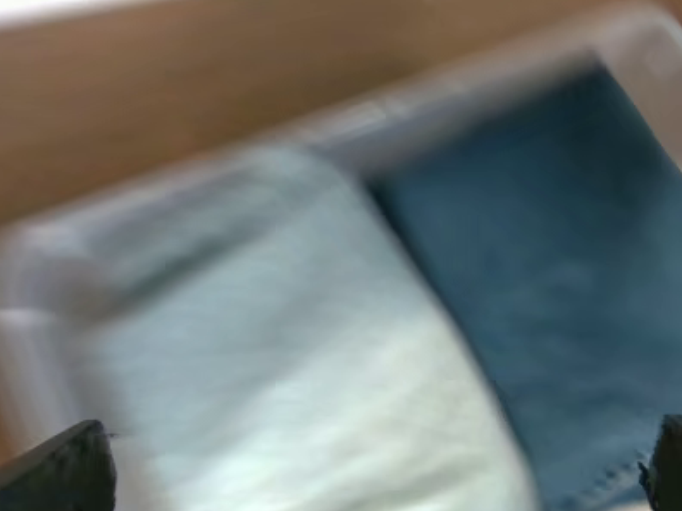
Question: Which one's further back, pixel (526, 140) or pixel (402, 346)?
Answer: pixel (526, 140)

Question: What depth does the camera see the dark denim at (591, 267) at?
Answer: 11 inches

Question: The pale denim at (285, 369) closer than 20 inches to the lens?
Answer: yes

